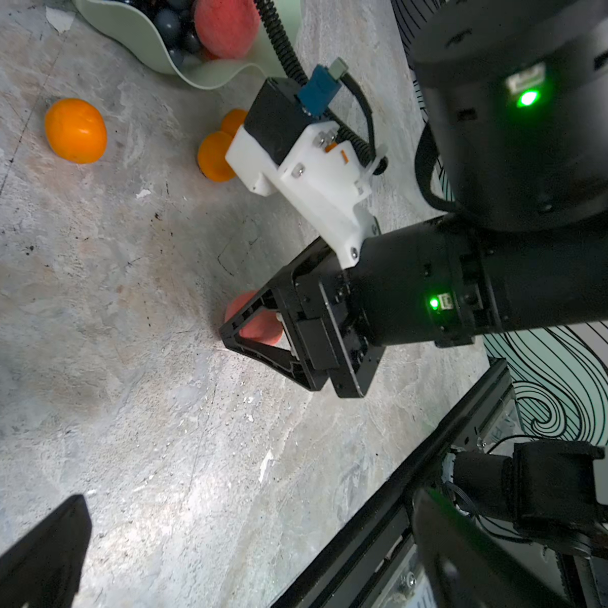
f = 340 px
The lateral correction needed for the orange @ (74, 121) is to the left.
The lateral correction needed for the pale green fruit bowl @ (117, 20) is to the left.
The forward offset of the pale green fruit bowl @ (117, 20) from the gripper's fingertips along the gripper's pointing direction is 18.2 cm.
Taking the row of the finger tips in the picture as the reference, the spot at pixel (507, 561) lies below it.
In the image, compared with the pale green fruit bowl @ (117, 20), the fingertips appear lower.
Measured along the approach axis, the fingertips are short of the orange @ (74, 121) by 14.9 cm.
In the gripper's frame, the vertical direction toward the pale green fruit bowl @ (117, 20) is up.
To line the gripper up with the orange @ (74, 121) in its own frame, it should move 9.5 cm to the left and 9.1 cm up.
